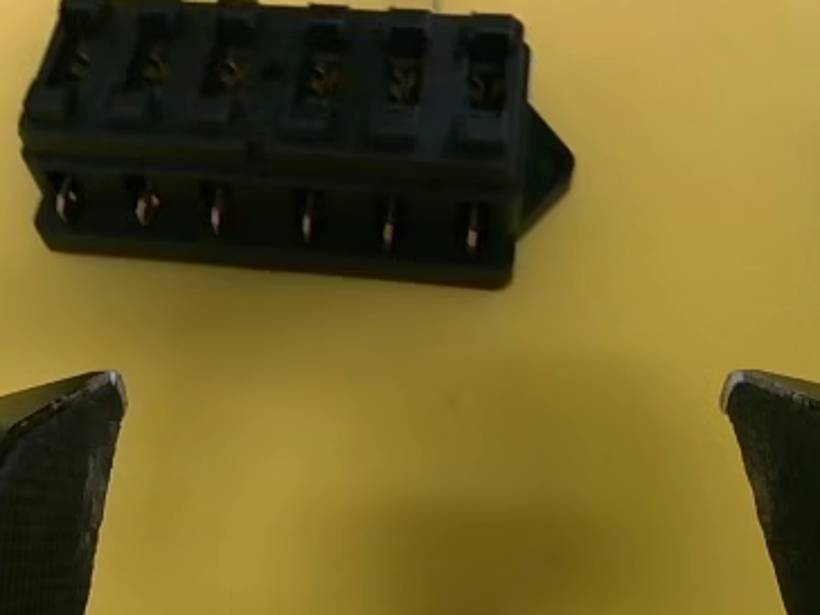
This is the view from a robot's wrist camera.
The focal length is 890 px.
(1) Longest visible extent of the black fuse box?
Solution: 10.3 cm
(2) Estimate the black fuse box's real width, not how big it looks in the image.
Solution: 4.8 cm
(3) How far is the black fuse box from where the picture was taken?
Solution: 15.2 cm
